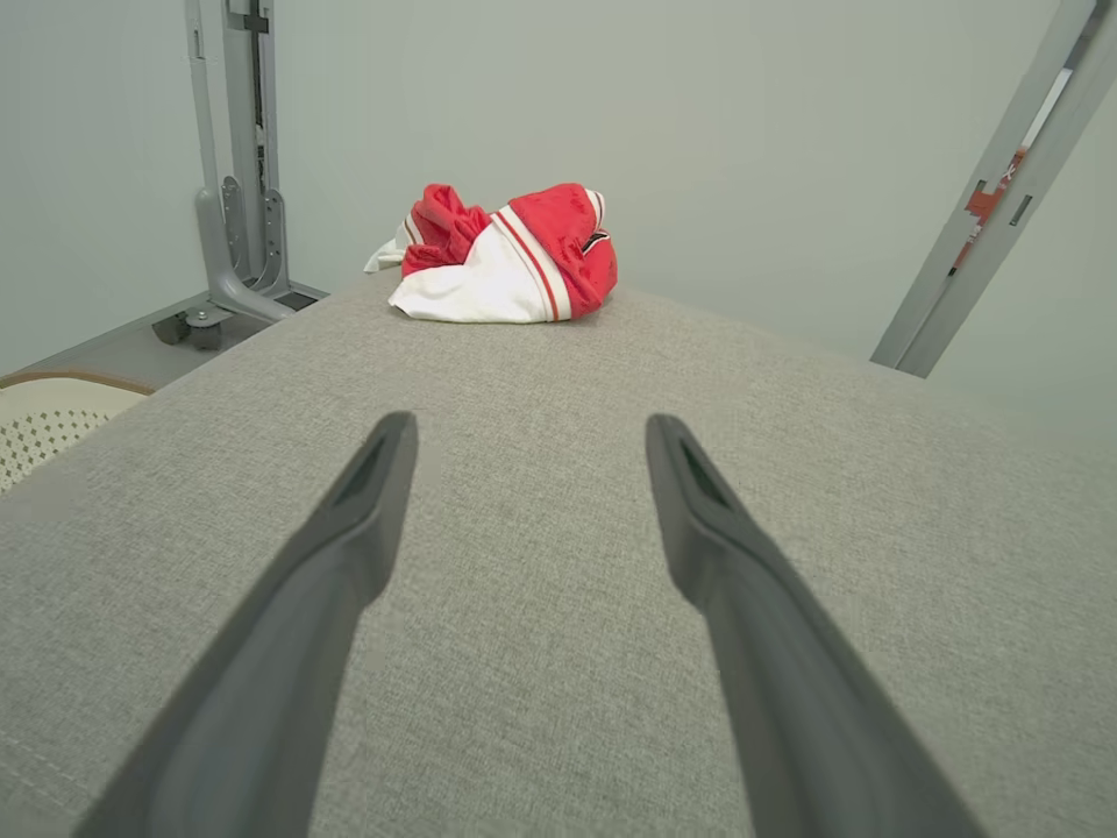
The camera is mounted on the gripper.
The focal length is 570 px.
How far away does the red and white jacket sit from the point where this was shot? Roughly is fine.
418 mm
